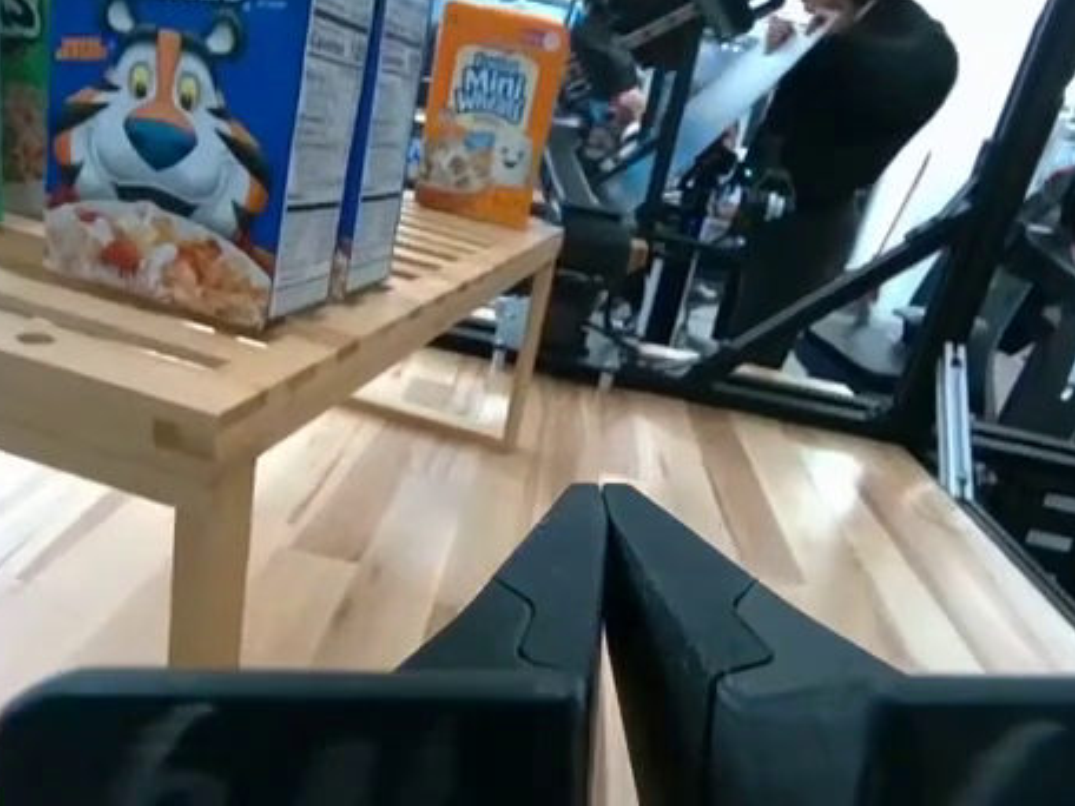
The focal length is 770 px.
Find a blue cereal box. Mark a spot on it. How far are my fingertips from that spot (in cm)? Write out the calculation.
Where the fingertips would meet: at (608, 520), depth ≈ 11.0 cm
Blue cereal box: at (210, 48), depth ≈ 19.6 cm
Ahead = object depth - fingertip depth = 19.6 - 11.0 = 8.6 cm
Right of the fingertips ≈ -9.5 cm
Down from the fingertips ≈ -10.7 cm
Straight-line distance = √(ahead² + right² + down²) = √(8.6² + (-9.5)² + (-10.7)²) = 16.7 cm
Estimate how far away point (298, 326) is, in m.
0.230
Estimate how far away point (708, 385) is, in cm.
76.6
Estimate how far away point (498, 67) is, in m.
0.470
